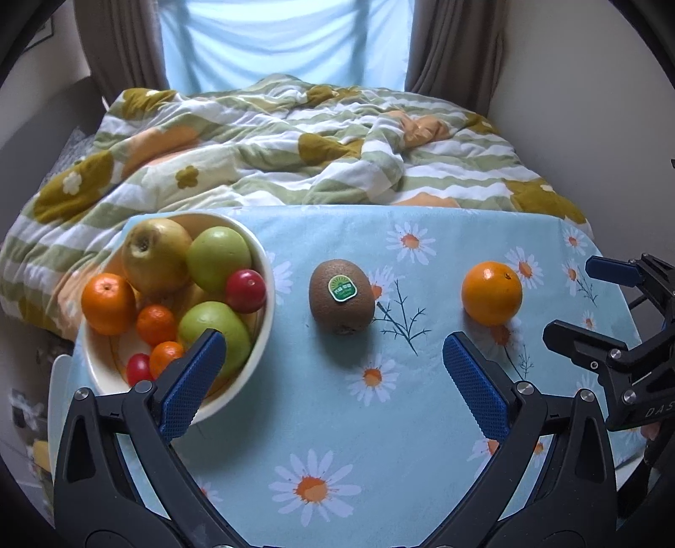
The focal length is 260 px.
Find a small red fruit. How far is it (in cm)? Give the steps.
Location: (244, 288)
Edges: (245, 269), (245, 313)
Span in pixels = 313 - 269 = 44 px
Actual span ≈ 3.0 cm
Distance from the camera = focal length × actual span / span in pixels = 260 × 3.0 / 44 = 17.7 cm
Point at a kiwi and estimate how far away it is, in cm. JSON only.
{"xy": [348, 316], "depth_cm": 17.9}
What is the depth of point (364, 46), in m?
1.005
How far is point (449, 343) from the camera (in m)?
0.097
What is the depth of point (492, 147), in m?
0.704
